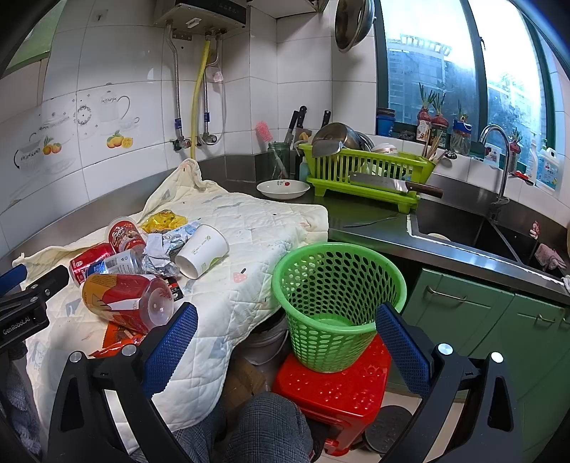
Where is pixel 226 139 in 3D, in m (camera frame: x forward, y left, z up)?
(0.896, 0.264, 0.470)

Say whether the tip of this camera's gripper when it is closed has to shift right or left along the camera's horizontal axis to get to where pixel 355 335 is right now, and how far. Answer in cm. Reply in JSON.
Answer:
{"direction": "right", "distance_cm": 11.6}

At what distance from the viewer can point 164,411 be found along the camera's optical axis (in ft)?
0.604

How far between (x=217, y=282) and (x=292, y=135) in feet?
2.857

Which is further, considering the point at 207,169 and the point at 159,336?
the point at 207,169

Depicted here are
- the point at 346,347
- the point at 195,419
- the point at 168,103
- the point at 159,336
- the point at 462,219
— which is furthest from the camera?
the point at 462,219

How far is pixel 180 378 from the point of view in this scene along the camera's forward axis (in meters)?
0.228

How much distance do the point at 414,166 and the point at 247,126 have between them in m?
0.666

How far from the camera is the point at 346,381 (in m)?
0.439

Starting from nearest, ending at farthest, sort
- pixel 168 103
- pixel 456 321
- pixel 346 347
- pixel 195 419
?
1. pixel 195 419
2. pixel 346 347
3. pixel 456 321
4. pixel 168 103

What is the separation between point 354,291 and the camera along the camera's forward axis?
54.6cm

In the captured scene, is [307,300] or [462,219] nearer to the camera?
[307,300]

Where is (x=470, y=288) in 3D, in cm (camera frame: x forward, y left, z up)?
(40.4, -47.8, -11.9)

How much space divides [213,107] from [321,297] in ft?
2.774

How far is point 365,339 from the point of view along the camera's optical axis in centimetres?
35.5

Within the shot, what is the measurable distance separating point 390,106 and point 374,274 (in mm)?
797

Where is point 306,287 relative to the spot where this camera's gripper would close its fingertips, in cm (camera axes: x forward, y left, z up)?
(42.1, -5.5, -7.9)

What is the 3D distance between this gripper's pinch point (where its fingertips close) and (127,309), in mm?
186

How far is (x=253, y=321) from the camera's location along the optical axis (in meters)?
0.403

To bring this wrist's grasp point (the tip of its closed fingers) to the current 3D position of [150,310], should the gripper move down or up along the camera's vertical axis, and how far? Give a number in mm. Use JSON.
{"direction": "down", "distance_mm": 41}

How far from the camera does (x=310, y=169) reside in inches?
28.32

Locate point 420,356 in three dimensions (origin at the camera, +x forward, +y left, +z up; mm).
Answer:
(63, -52, -43)

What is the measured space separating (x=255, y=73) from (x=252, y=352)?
3.775 feet

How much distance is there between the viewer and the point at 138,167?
23.05 inches

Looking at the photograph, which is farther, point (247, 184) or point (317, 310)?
point (247, 184)

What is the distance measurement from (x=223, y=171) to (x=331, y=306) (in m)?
0.743

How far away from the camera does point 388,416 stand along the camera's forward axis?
502 mm
